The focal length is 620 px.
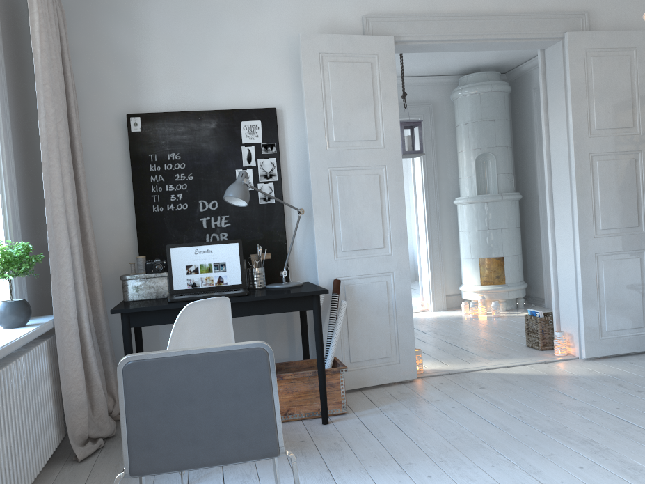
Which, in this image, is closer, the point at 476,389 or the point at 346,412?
the point at 346,412

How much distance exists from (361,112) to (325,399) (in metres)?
1.87

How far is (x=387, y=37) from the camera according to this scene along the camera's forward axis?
4.17 metres

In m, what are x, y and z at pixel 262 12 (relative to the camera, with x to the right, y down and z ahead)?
(-0.39, -1.50, 4.09)

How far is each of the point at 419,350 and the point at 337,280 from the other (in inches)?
35.6

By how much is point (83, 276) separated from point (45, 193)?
59 centimetres

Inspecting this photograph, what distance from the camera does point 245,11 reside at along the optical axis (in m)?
4.07

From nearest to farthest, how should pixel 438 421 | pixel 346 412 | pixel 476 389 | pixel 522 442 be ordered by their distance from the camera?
1. pixel 522 442
2. pixel 438 421
3. pixel 346 412
4. pixel 476 389

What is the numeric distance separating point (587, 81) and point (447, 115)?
314 centimetres

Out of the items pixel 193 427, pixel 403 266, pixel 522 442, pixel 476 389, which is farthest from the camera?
pixel 403 266

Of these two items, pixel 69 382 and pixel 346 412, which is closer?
pixel 69 382

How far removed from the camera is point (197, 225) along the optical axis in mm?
3960

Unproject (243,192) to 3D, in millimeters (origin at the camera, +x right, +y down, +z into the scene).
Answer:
(-451, -283, 3540)

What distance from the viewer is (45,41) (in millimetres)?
3085

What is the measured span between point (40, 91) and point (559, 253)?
146 inches

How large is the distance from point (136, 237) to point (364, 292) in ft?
5.01

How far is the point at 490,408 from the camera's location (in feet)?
11.6

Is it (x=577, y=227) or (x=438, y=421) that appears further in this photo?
(x=577, y=227)

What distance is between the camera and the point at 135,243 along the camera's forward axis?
3.94 metres

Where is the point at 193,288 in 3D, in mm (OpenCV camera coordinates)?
(-767, 276, 3635)

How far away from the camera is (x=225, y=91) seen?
13.3 feet

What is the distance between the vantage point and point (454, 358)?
4.85m

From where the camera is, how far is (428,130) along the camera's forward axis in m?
7.45
